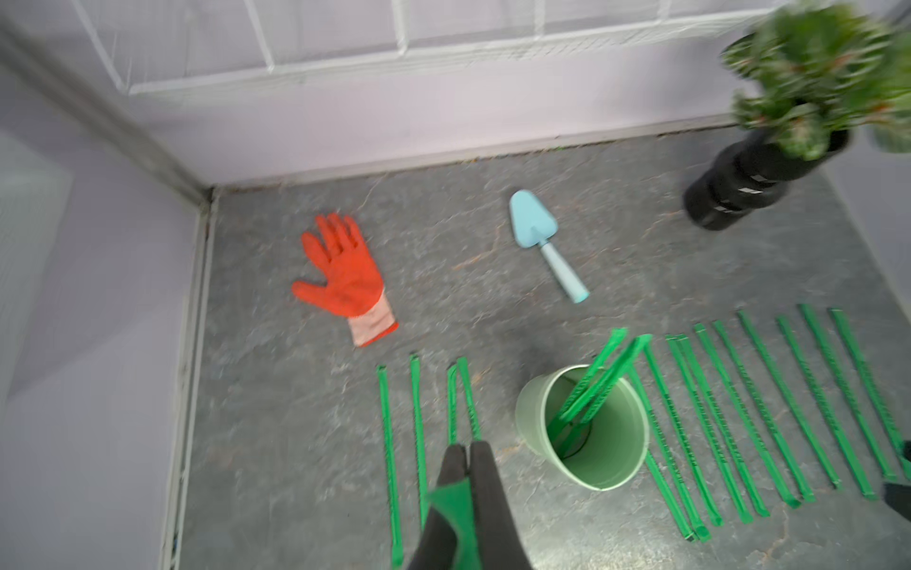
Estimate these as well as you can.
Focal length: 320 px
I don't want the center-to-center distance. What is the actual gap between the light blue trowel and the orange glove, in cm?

23

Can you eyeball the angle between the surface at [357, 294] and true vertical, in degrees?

89

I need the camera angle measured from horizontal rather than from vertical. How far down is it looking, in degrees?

71

